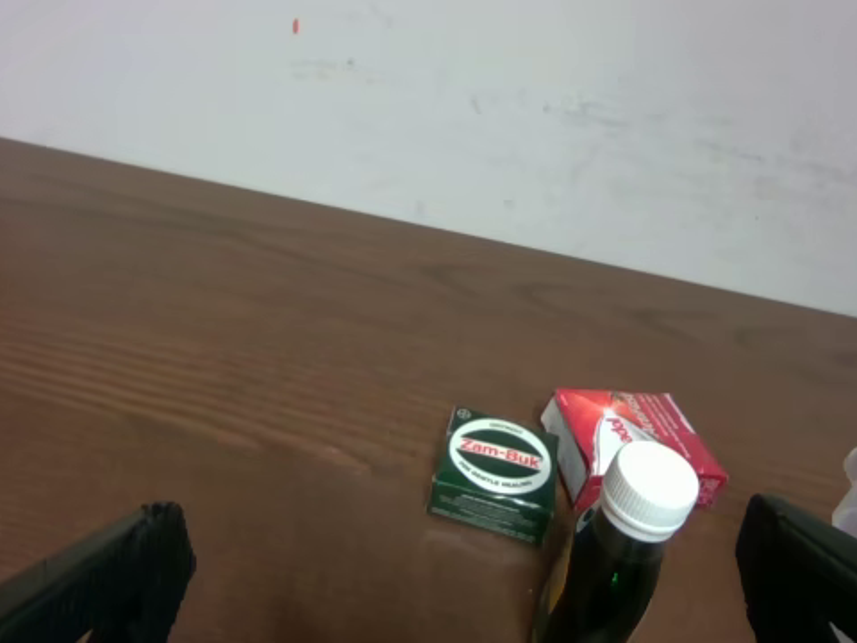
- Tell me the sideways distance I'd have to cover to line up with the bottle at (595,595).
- 5.3 cm right
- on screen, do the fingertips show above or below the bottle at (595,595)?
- Above
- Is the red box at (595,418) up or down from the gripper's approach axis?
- Down
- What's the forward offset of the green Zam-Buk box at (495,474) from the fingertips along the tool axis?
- 16.2 cm
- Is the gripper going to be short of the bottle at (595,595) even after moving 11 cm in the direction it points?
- No
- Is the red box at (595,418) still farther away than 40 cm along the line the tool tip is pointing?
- No
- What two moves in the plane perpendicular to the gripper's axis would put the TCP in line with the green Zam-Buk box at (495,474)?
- 2.4 cm right; 12.8 cm down
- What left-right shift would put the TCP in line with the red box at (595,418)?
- 8.4 cm right
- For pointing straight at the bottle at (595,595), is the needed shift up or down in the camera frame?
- Down
